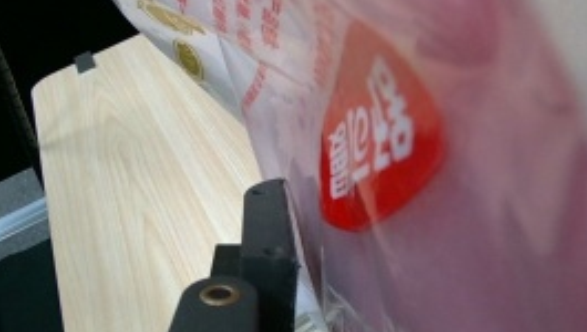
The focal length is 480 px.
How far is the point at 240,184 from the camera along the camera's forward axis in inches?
12.98

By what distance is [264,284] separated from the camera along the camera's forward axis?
7.8 centimetres

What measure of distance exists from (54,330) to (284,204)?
338 millimetres

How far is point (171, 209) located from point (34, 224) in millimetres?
1125

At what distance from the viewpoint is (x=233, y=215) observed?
30.9 cm

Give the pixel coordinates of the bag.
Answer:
(461, 200)

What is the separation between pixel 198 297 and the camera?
0.067 metres

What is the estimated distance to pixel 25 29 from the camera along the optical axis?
3.166 feet

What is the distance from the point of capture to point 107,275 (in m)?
0.294

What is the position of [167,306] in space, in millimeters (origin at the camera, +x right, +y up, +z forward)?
(-72, -80, 268)

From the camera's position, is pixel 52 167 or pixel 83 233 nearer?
pixel 83 233

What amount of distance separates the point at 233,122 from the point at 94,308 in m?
0.178

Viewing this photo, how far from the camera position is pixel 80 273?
0.301m

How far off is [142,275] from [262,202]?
0.725 ft

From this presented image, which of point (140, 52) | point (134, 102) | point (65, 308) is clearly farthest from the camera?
point (140, 52)

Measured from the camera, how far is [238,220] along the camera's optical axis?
305mm

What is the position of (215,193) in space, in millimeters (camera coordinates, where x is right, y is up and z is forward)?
(-54, -19, 329)

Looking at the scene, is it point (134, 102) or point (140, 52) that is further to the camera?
point (140, 52)
